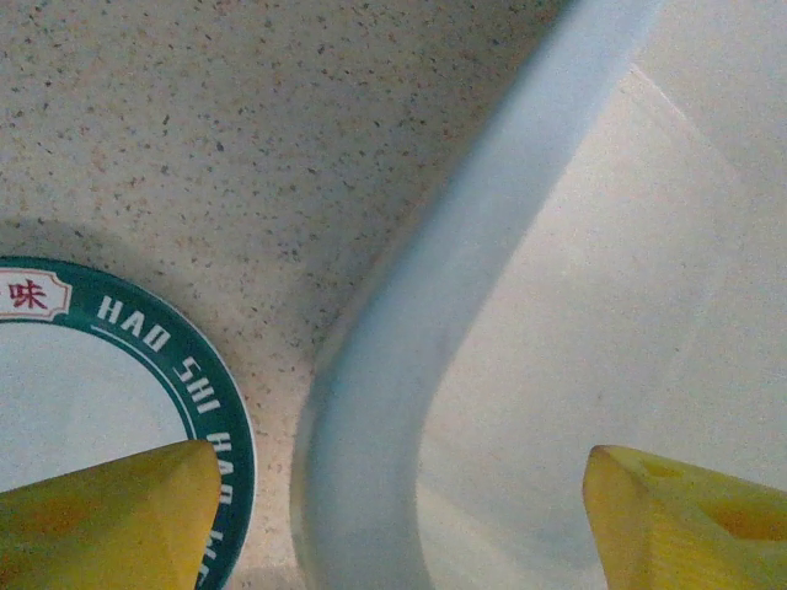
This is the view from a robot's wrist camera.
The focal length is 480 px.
**What left-right shift would put the TCP in line with the lettered plate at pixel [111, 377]?**
I need to move sideways to line up with the lettered plate, and the move is 12.2 cm left.

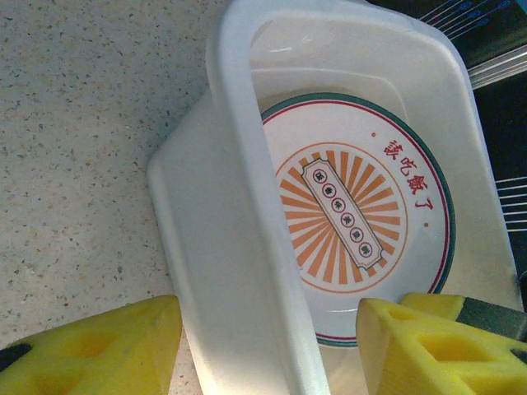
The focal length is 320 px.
**What left-right shift would put the TCP in line with the top plate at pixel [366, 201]?**
I need to move sideways to line up with the top plate, and the move is 7.4 cm right.

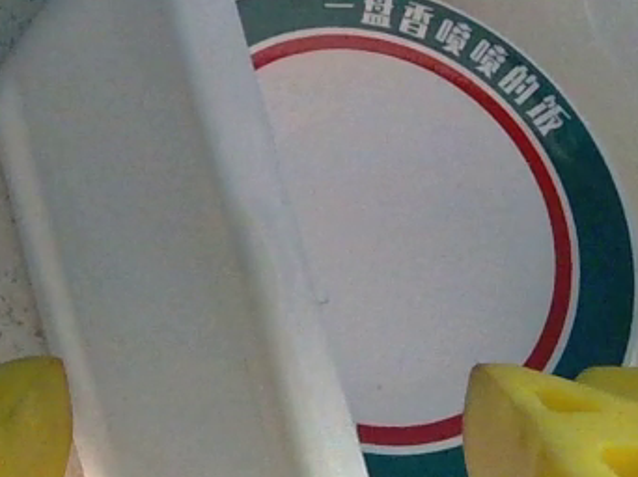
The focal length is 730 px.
**What left-right shift would put the TCP in line with the plate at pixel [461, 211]?**
I need to move sideways to line up with the plate, and the move is 6.6 cm right.

